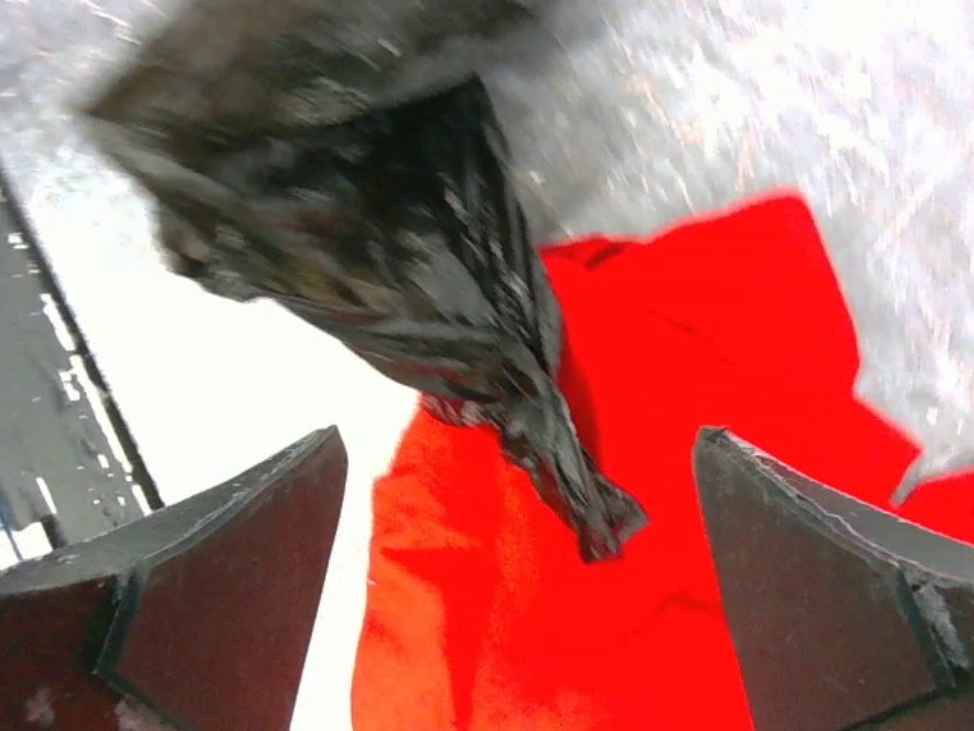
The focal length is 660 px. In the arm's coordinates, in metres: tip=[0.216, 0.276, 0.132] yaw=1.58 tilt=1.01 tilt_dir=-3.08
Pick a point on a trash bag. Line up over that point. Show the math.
Trash bag: at (341, 212)
Going straight down, the gripper lands at: (532, 442)
Gap right in the picture ≈ -0.047 m
Gap up in the picture ≈ 0.059 m
Picture right, in the arm's axes = (cos(yaw), sin(yaw)) = (cos(1.58), sin(1.58)) = (-0.009, 1.000)
Picture up, in the arm's axes = (-sin(yaw), cos(yaw)) = (-1.000, -0.009)
Move = gap right × picture right + gap up × picture up = -0.047 × (-0.009, 1.000) + 0.059 × (-1.000, -0.009) = (-0.059, -0.048) m
Target = tip + move = (0.216, 0.276) + (-0.059, -0.048) = (0.157, 0.228) m
Length of the move = √((-0.059)² + (-0.048)²) = 0.076 m
Lined up before moving (within 0.02 m)? 0.076 ≥ 0.02, so no
